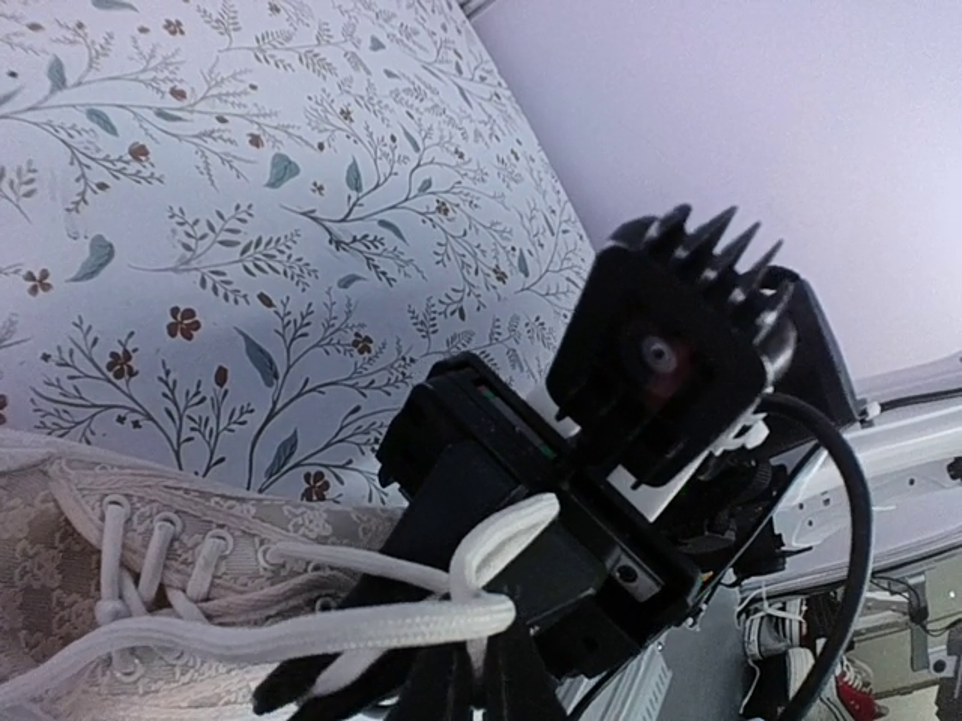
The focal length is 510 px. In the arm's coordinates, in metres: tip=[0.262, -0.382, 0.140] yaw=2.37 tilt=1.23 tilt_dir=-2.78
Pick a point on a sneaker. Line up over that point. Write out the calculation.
Sneaker: pixel (111, 536)
Where the gripper would land: (308, 614)
Offset right in the image ≈ -0.056 m
Offset up in the image ≈ 0.009 m
Image right, in the arm's axes = (cos(yaw), sin(yaw)) = (cos(2.37), sin(2.37)) = (-0.717, 0.697)
Image up, in the arm's axes = (-sin(yaw), cos(yaw)) = (-0.697, -0.717)
Move = offset right * image right + offset up * image up = -0.056 * (-0.717, 0.697) + 0.009 * (-0.697, -0.717) = (0.034, -0.045) m
Goal = tip + move = (0.262, -0.382) + (0.034, -0.045) = (0.296, -0.427) m
Distance to move = sqrt(0.034^2 + (-0.045)^2) = 0.056 m
Lined up already (within 0.02 m)? 0.056 >= 0.02, so no
